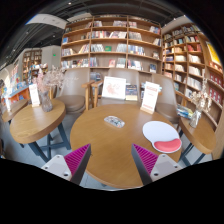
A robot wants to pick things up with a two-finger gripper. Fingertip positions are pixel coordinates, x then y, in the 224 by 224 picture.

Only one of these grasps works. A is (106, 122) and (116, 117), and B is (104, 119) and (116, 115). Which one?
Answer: A

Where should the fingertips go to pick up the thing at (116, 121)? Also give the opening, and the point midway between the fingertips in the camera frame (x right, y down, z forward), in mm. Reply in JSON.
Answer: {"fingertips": [[109, 124], [122, 120]], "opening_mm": 87, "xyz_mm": [24, 60, 491]}

